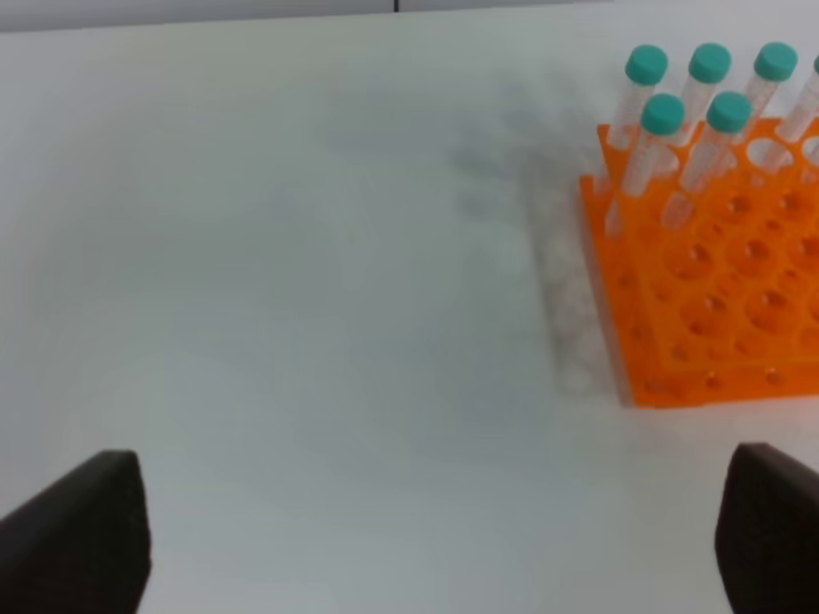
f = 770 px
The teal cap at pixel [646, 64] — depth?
16.7 inches

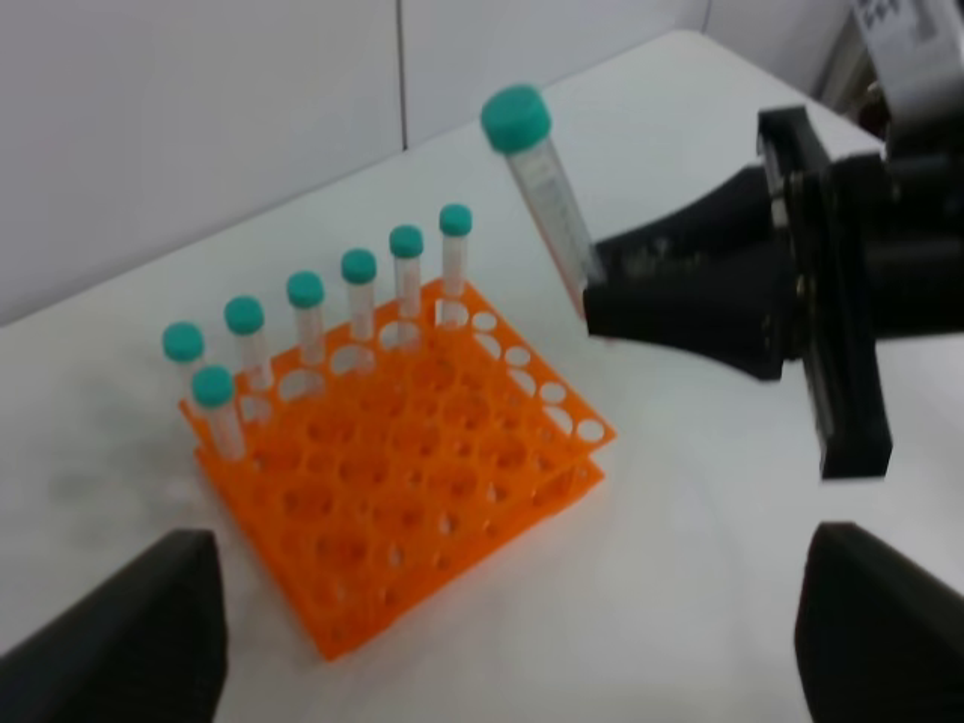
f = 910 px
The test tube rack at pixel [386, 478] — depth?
20.8 inches

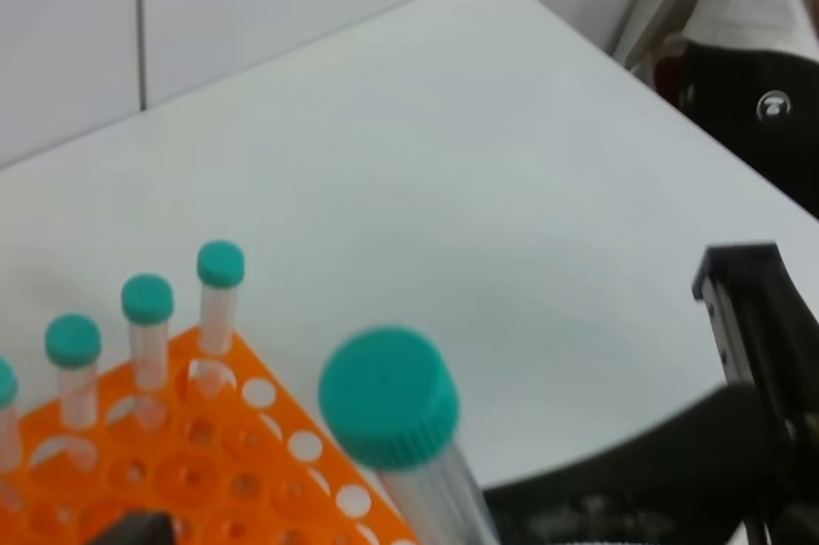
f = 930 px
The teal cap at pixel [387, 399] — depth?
5.0 inches

